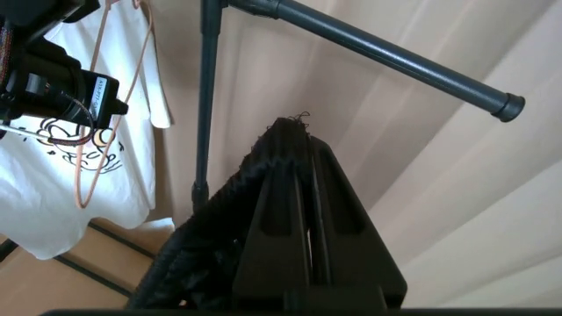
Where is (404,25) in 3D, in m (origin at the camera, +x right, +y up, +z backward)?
(0.198, 0.208, -0.447)

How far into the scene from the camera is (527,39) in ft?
1.309

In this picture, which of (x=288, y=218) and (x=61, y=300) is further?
(x=61, y=300)

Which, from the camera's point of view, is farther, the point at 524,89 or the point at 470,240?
the point at 470,240

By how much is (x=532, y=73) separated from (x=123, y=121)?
2.652ft

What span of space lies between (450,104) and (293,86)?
0.295 metres

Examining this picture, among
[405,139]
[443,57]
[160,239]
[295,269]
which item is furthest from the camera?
[160,239]

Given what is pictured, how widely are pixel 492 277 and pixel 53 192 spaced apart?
3.961ft

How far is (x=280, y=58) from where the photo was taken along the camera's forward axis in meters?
0.555

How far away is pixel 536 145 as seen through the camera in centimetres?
49.8

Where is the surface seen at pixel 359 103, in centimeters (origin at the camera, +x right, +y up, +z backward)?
(16.1, 10.9, -56.9)

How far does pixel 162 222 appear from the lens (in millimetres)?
1276

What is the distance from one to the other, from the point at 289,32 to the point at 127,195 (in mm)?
670

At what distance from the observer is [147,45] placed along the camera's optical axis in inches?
23.82

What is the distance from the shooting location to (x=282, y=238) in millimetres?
82

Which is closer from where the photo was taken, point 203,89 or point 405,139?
point 203,89

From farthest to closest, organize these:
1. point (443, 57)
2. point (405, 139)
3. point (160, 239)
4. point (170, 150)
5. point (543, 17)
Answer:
point (160, 239) → point (170, 150) → point (405, 139) → point (443, 57) → point (543, 17)

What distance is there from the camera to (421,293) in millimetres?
991

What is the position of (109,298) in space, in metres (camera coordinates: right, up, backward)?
(-0.665, -0.553, -1.112)

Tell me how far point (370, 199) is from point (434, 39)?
42.4cm

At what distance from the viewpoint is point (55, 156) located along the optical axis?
685 mm

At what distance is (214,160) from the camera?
86.3cm

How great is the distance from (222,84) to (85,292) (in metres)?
1.039
